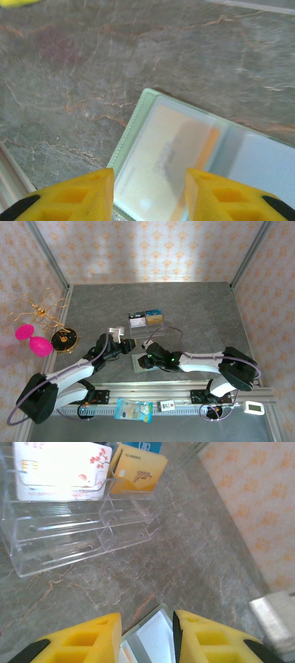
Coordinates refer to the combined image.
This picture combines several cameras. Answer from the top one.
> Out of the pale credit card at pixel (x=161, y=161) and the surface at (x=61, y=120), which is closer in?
the pale credit card at pixel (x=161, y=161)
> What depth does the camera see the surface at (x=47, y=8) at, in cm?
26 cm
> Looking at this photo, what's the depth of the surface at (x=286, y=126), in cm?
12 cm
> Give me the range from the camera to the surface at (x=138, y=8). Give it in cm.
20 cm
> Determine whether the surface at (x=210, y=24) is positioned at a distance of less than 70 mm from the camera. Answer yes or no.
no
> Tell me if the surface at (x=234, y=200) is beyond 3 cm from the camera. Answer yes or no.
yes
